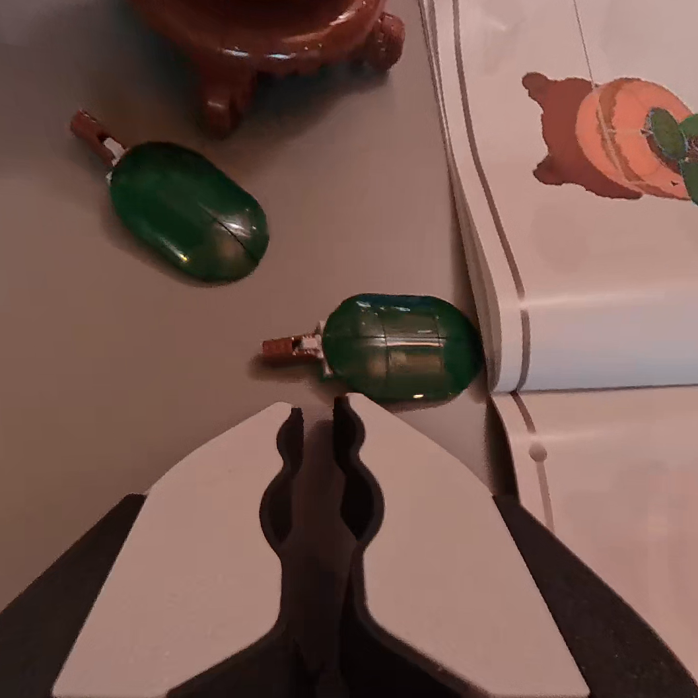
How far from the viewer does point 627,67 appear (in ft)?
0.734

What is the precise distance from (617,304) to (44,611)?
0.526 ft

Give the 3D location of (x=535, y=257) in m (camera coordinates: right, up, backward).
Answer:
(0.054, 0.024, -0.167)

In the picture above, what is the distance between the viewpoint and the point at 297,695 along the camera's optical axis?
0.116m

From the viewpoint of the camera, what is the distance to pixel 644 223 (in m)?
0.183

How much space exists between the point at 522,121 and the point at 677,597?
0.160m

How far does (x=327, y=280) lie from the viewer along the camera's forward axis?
0.166 meters

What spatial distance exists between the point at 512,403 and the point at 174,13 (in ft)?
0.469

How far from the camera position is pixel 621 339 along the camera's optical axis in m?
0.160

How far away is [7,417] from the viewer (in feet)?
0.437

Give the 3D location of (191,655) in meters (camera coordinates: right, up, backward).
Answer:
(-0.020, -0.039, -0.060)

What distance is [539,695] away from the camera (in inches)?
2.27

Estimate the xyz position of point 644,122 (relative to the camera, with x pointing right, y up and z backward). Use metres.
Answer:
(0.104, 0.077, -0.213)

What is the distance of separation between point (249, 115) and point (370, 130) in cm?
4.0

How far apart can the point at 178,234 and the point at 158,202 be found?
0.033 feet

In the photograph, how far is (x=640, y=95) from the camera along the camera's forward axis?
21.8 centimetres

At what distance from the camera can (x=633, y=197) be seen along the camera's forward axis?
0.626 ft
